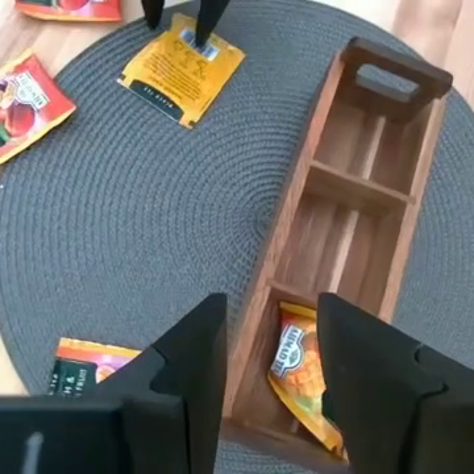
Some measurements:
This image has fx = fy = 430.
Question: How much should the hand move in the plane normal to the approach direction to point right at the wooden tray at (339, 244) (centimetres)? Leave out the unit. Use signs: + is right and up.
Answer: (+5.9, -4.5)

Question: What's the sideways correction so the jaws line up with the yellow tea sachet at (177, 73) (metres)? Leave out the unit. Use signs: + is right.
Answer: -0.053

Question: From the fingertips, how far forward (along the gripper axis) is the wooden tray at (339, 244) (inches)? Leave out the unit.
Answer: 6.8

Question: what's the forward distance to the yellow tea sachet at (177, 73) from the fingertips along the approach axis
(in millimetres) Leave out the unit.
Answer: 237

